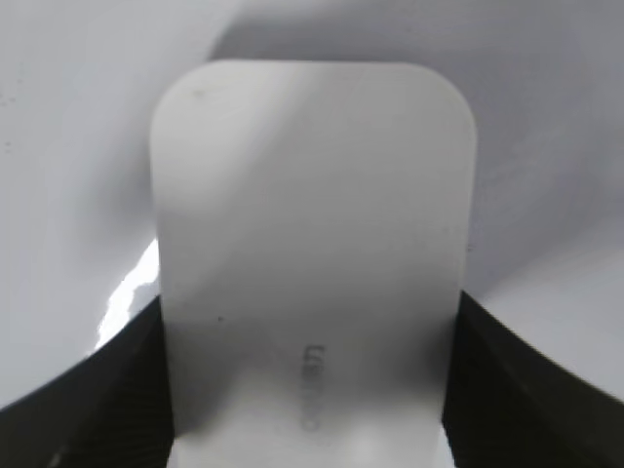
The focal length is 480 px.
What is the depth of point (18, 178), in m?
0.14
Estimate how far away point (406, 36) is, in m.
0.12
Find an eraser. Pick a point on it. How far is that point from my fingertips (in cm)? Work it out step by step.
Where the fingertips would meet: pixel (309, 316), depth ≈ 12.1 cm
Eraser: pixel (312, 245), depth ≈ 9.9 cm
Forward = object depth - fingertip depth = 9.9 - 12.1 = -2.2 cm
Right of the fingertips ≈ 0.1 cm
Down from the fingertips ≈ -1.9 cm
Straight-line distance = √(forward² + right² + down²) = √((-2.2)² + 0.1² + (-1.9)²) = 2.9 cm
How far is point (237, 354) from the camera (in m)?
0.10
